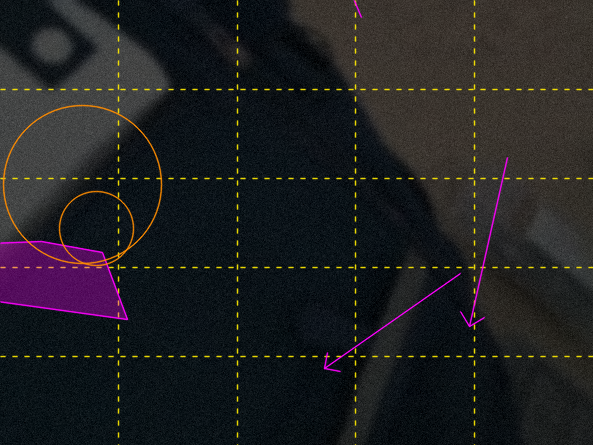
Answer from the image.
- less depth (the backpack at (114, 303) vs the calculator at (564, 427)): The backpack.
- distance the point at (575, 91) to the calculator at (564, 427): 8.0 inches.
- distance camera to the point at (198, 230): 12.7 inches.
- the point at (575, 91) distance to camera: 20.9 inches.
